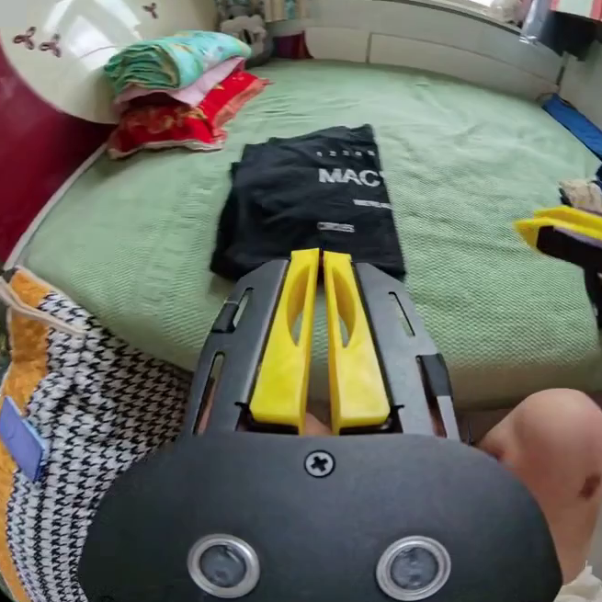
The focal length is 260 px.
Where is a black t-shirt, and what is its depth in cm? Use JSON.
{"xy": [325, 189], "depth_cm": 47.9}
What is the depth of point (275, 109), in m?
0.821
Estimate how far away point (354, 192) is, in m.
0.485
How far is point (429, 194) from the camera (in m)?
0.536
